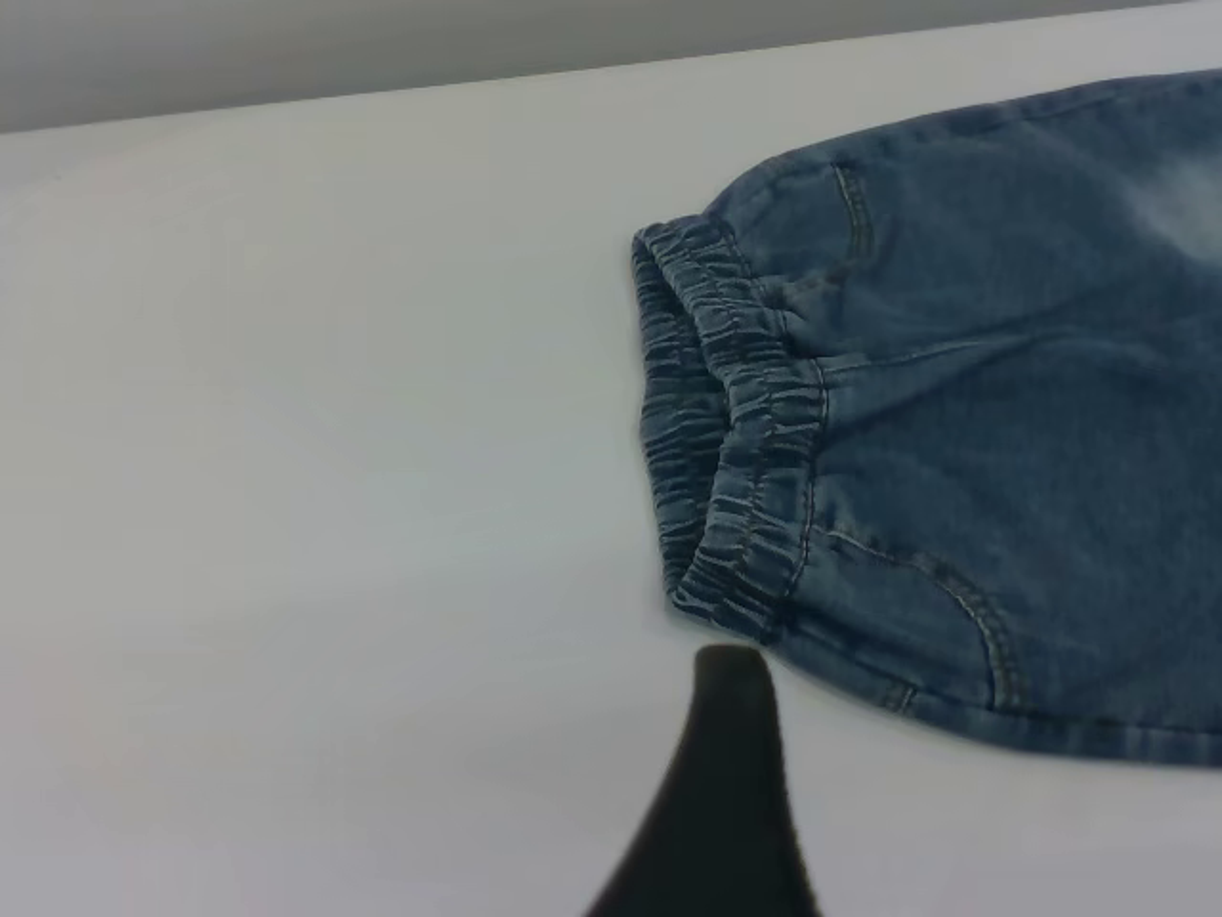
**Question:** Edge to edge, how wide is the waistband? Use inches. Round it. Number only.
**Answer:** 3

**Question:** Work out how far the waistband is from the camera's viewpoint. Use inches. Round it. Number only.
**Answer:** 21

